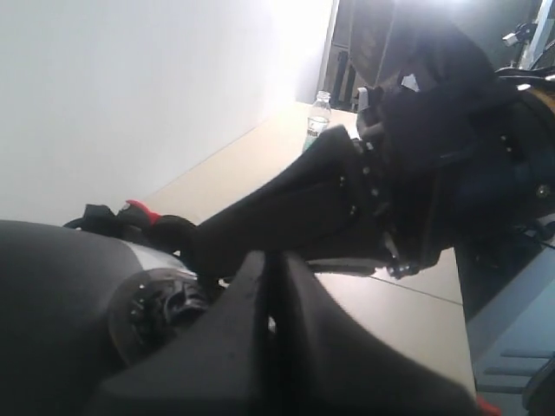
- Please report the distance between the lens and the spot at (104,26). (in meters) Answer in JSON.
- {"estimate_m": 0.479}
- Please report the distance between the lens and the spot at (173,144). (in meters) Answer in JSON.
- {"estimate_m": 0.673}
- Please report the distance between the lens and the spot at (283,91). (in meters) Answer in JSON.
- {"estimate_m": 1.120}
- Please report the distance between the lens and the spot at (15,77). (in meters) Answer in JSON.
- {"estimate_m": 0.393}
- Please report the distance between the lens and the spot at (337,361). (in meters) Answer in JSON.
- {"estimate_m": 0.064}
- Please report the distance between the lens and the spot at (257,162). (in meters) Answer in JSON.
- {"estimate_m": 0.852}
